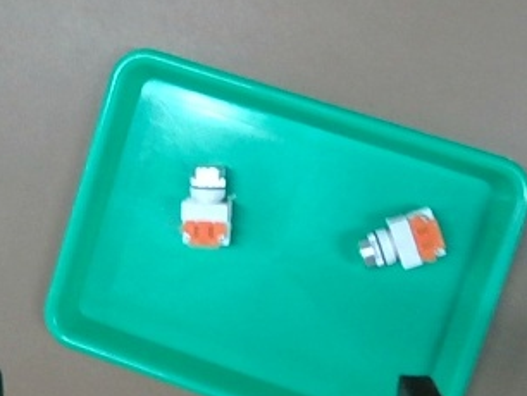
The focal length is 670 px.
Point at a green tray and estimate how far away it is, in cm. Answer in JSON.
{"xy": [278, 326], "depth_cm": 55.3}
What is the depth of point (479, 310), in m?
0.511
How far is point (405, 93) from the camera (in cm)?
53.0
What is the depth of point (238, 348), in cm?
55.8
